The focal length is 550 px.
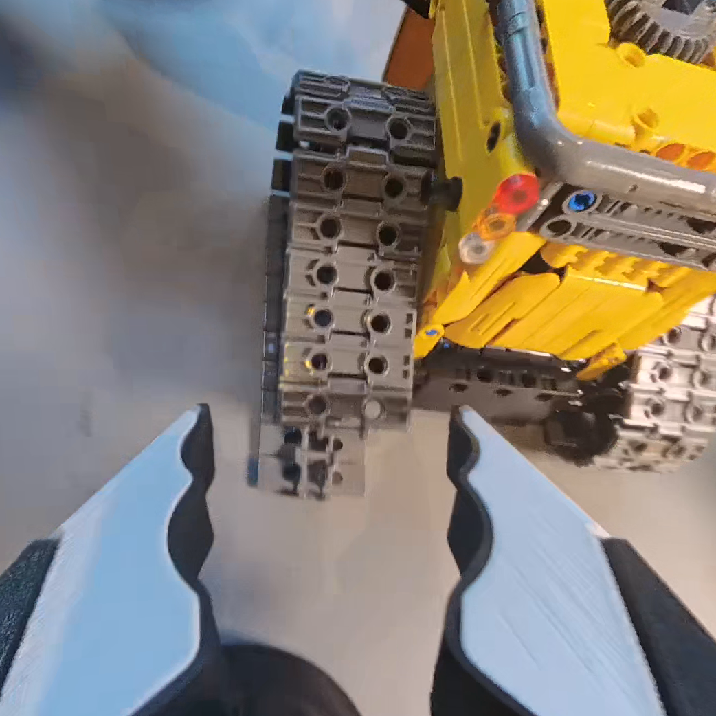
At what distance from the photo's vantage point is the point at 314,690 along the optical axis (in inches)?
5.58

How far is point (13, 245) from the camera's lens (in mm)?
195

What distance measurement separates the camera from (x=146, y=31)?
10.22 inches

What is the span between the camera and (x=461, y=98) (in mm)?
153

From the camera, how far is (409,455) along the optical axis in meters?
0.203

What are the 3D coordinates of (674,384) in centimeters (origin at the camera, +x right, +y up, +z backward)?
(10.5, -1.2, -19.1)

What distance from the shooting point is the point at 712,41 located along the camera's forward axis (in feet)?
0.483

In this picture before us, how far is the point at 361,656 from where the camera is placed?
0.534ft

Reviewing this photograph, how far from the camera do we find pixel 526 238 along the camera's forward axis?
13.5 centimetres

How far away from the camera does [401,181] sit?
0.161m
